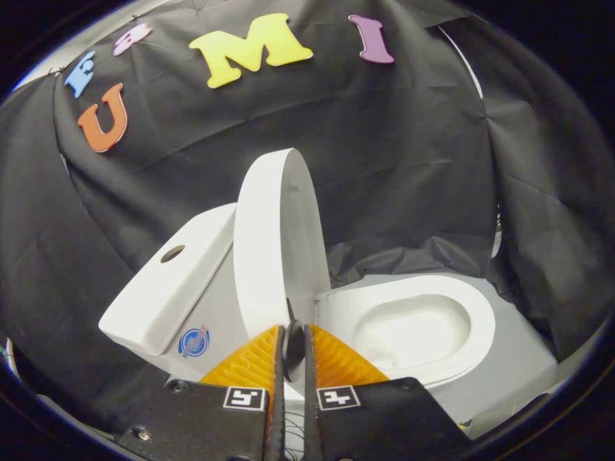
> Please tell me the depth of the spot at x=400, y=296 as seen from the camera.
47.3 centimeters
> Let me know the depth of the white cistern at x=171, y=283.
22.6 centimeters
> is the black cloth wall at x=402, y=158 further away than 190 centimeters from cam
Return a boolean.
False
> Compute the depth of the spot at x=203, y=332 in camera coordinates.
23.3 centimeters
